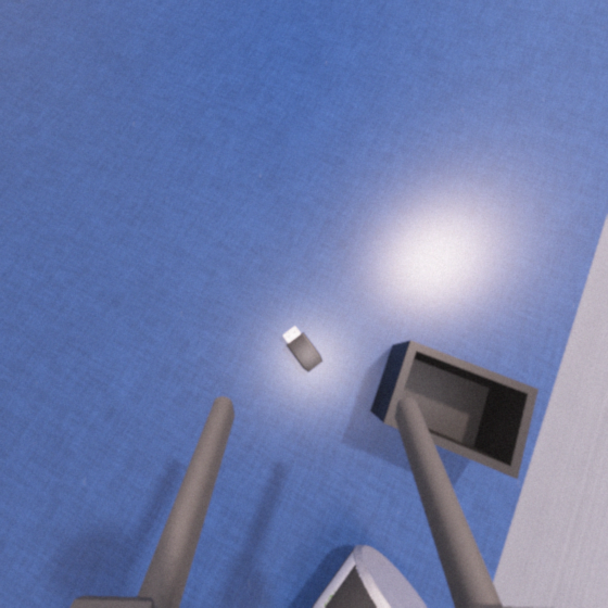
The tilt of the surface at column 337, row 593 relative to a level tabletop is 80 deg.
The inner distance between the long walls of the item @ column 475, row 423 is 5.1 cm.
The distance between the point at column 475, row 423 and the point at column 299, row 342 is 16.6 cm.
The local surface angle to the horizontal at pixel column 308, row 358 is 1 deg.
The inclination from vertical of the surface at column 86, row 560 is 90 deg.
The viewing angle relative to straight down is 12 deg.
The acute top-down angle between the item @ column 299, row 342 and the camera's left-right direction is 53 deg.
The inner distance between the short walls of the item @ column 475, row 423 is 8.2 cm.
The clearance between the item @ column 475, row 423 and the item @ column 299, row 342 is 5.5 cm.
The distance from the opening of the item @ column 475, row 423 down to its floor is 4.7 cm.
